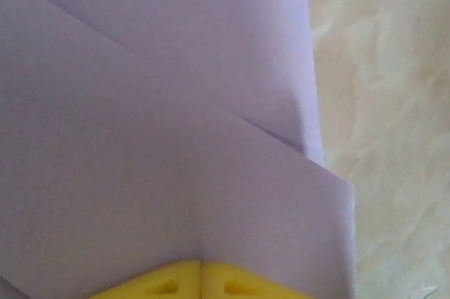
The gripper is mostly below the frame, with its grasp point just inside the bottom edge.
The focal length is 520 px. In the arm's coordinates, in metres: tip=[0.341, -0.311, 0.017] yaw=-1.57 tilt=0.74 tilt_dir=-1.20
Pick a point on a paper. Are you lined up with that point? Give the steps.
Paper: pixel (56, 153)
Where the gripper would land if lowered vertically: (194, 284)
Error right in the image ≈ -0.026 m
Error up in the image ≈ 0.031 m
Image right, in the arm's axes = (cos(yaw), sin(yaw)) = (cos(-1.57), sin(-1.57)) = (0.001, -1.000)
Image up, in the arm's axes = (-sin(yaw), cos(yaw)) = (1.000, 0.001)
Move = error right × image right + error up × image up = -0.026 × (0.001, -1.000) + 0.031 × (1.000, 0.001) = (0.031, 0.026) m
Target = tip + move = (0.341, -0.311) + (0.031, 0.026) = (0.372, -0.285) m
Length of the move = √(0.031² + 0.026²) = 0.040 m
Lined up (within 0.02 m)? 0.040 ≥ 0.02, so no
